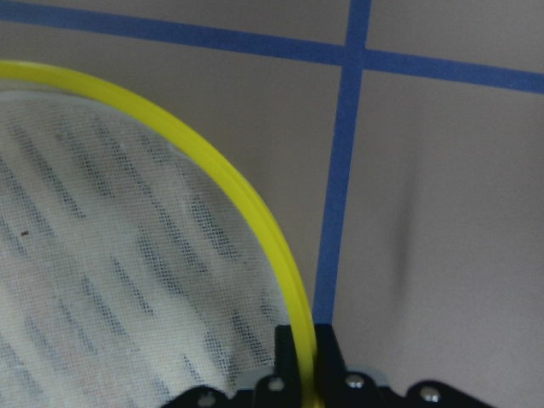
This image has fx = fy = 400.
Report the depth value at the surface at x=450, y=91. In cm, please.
Approx. 18.6 centimetres
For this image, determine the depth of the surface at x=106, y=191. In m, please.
Approx. 0.171 metres
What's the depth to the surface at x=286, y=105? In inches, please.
Approx. 7.3 inches
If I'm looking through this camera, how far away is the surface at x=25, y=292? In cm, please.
Approx. 17.4 centimetres
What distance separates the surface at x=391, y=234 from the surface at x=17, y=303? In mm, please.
Approx. 171 millimetres
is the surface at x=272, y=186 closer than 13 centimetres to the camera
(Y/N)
N
